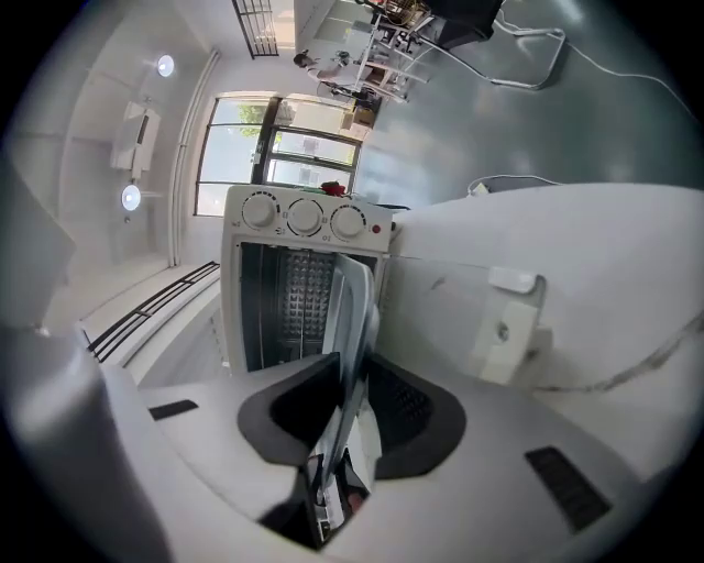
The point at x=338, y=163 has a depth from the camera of 3.819 m.
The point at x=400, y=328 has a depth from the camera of 0.245 m.
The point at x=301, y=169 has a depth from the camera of 3.676 m.
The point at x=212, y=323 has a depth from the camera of 2.432 m.
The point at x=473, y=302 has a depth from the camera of 0.129 m.
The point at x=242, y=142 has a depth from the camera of 3.040 m.
